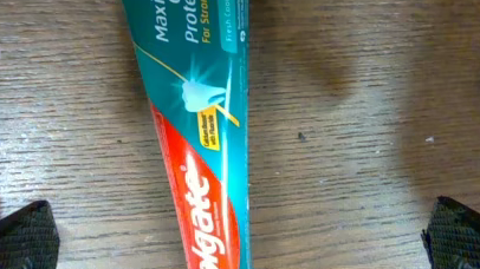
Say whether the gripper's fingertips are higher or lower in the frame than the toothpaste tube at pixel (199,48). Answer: Lower.
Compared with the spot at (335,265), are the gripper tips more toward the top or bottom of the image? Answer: Top.
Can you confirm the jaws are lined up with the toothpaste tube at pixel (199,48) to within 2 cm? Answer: No.
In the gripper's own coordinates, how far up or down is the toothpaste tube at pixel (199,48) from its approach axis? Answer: Up 1.7 in.
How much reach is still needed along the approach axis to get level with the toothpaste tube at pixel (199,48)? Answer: Approx. 0.3 in.
